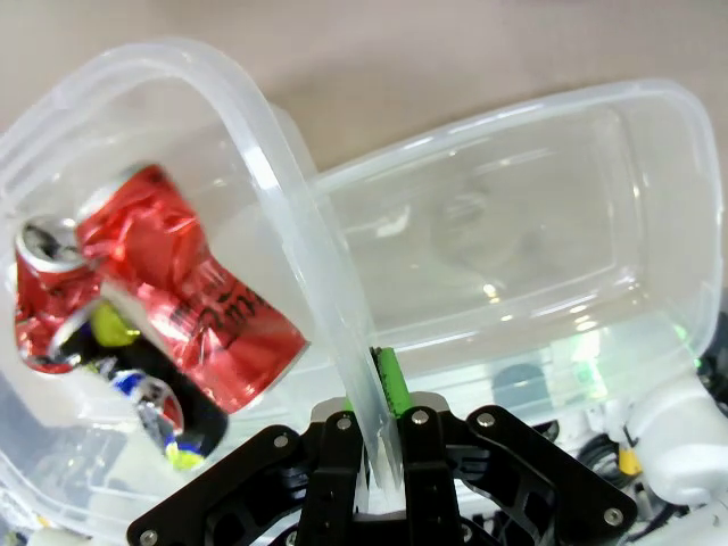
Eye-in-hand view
depth of the spot at (466, 312) ... 35.1cm
depth of the spot at (463, 211) ... 31.1cm
depth of the spot at (642, 121) ... 25.5cm
depth of the spot at (631, 297) ... 32.2cm
